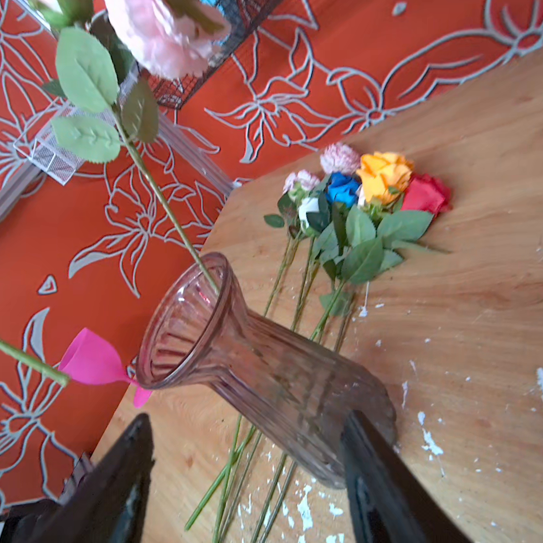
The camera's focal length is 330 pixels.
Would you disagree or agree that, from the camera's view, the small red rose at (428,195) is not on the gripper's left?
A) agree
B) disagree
A
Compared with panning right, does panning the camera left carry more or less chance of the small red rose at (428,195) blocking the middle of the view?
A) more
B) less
B
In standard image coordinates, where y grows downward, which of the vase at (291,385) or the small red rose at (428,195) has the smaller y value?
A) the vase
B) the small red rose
B
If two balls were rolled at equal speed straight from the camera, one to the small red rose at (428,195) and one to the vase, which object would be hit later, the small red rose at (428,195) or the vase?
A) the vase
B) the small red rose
B
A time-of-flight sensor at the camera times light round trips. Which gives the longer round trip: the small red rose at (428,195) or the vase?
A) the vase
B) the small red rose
B
